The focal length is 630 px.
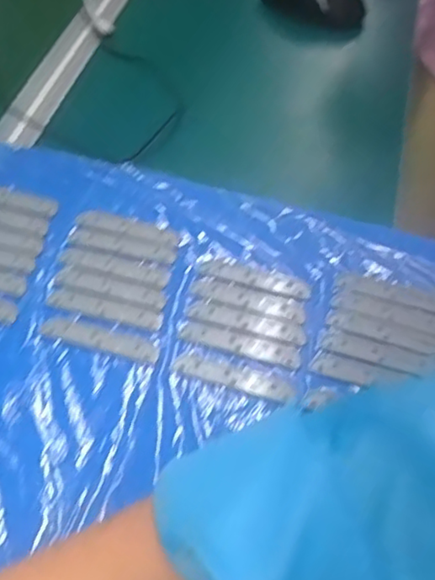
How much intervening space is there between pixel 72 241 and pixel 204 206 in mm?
101

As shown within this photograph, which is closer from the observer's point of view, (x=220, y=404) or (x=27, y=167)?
(x=220, y=404)

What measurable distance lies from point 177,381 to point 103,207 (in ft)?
0.527

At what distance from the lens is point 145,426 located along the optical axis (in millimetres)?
362

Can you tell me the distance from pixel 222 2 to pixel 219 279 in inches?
15.42

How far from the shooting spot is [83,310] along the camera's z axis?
419 mm

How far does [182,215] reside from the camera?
47.1cm

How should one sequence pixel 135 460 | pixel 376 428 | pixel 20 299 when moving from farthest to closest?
pixel 20 299, pixel 135 460, pixel 376 428

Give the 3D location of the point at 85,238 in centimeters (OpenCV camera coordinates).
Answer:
(-9.5, -3.6, 45.7)

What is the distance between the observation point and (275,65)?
66.7 cm

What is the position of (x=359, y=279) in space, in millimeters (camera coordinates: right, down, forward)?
(97, -7, 433)

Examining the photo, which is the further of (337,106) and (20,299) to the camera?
(337,106)

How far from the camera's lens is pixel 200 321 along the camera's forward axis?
1.355 ft

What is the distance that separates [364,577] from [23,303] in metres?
0.280

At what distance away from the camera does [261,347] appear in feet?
1.313

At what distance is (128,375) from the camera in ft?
1.270

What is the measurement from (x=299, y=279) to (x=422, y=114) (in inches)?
19.15

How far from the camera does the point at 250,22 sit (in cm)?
68.0

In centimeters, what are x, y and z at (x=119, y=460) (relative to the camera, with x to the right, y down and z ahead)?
(-5.5, 9.5, 34.6)

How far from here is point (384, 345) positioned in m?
0.398

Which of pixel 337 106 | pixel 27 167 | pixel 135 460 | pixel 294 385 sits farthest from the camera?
pixel 337 106

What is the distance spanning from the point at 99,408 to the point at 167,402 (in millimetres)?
40

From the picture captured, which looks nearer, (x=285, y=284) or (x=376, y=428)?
(x=376, y=428)
